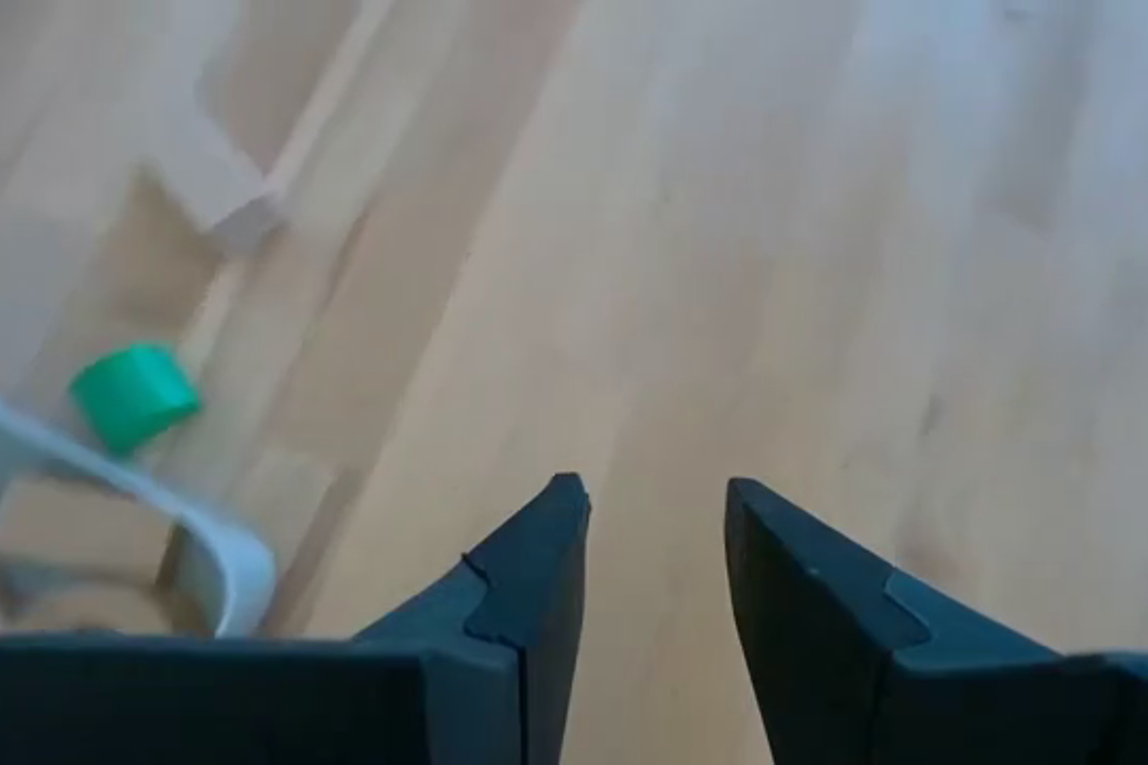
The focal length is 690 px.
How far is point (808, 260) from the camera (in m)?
0.35
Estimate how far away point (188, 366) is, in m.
0.29
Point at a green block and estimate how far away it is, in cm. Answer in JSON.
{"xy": [132, 394], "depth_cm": 26.4}
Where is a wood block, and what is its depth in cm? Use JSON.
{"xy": [58, 532], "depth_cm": 24.9}
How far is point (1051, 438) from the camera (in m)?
0.35
